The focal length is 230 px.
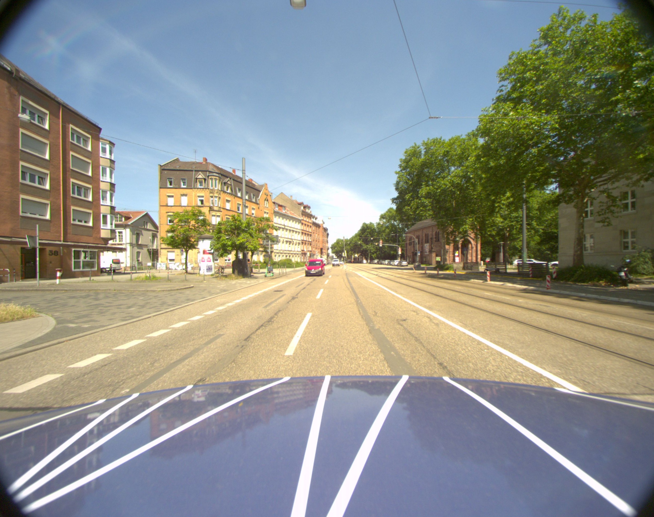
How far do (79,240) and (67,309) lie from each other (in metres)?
21.4

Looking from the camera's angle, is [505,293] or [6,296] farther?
[6,296]

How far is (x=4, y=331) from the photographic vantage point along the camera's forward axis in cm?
582

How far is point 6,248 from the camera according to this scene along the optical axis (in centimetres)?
1773

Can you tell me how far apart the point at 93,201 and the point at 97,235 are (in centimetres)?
357

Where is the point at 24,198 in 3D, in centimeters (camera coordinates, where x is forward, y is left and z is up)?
(1876, 2481, 513)

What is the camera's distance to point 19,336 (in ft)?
18.1

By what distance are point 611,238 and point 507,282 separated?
15.9 meters

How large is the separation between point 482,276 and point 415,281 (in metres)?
9.66

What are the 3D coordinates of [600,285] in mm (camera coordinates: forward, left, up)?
(13956, -16524, -1510)

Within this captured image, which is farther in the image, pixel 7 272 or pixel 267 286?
pixel 7 272

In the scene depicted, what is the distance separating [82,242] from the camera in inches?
928

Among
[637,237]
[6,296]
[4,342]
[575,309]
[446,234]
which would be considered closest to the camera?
[4,342]

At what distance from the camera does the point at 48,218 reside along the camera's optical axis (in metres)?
20.6

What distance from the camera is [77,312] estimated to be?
812 centimetres

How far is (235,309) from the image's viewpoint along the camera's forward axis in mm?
8273

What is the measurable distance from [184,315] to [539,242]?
79316 mm

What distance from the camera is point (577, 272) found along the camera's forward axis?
15.5 m

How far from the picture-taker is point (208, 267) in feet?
73.7

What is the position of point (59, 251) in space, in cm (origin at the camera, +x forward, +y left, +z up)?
(2152, 2514, 94)

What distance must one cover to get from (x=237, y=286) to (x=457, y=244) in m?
48.7

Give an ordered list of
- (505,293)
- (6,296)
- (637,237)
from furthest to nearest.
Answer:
(637,237)
(6,296)
(505,293)

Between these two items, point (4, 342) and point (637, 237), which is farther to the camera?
point (637, 237)
